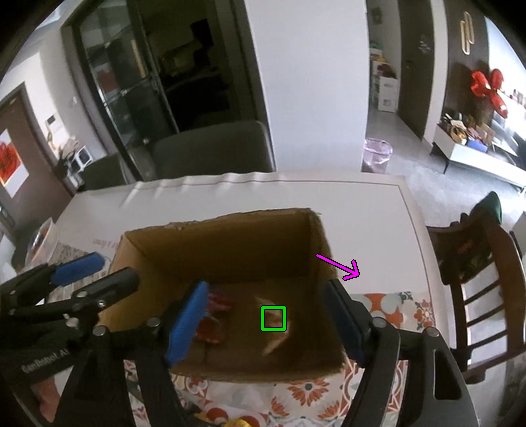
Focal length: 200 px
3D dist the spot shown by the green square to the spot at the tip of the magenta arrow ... 155 millimeters
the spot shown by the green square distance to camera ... 221 millimeters
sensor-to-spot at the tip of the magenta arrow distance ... 291 millimeters
